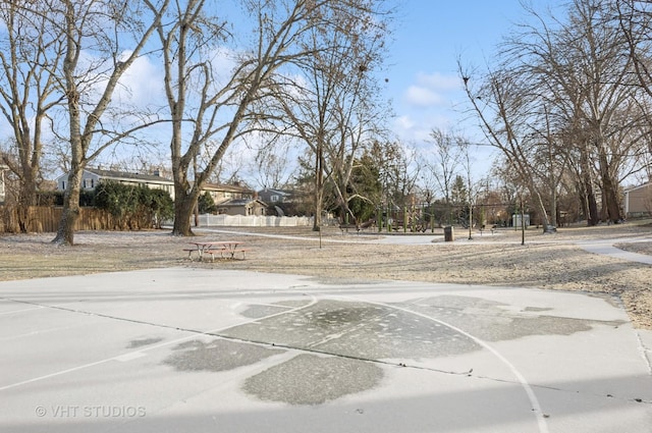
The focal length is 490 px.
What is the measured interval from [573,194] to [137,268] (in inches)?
1965

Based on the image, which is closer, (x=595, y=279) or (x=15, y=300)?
(x=15, y=300)

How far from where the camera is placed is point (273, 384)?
164 inches

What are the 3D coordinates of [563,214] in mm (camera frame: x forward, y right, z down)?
(51438, 25120, -215)

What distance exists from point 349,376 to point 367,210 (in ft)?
163

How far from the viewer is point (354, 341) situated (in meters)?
5.59

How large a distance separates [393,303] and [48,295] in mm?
6133

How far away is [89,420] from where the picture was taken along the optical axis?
3.44 m

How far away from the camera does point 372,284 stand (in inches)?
413

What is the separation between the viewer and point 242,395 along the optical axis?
390 centimetres

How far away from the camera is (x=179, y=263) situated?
15578mm

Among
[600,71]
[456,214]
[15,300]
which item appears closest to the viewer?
[15,300]

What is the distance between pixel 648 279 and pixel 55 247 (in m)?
21.3

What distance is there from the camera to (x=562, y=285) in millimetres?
10188

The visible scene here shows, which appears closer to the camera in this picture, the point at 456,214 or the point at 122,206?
the point at 122,206

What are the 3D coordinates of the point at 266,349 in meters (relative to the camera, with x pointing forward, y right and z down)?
(5.23, -0.64, 1.43)

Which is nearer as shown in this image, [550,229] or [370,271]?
[370,271]

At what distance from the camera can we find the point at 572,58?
1220 cm

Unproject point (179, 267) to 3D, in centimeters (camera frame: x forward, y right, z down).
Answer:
(1409, -423, 147)

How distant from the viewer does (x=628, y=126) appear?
35.1 feet

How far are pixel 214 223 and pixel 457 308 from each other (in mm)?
51412

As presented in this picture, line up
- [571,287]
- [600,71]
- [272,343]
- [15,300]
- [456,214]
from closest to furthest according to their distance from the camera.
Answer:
1. [272,343]
2. [15,300]
3. [571,287]
4. [600,71]
5. [456,214]

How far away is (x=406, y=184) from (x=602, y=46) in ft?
185
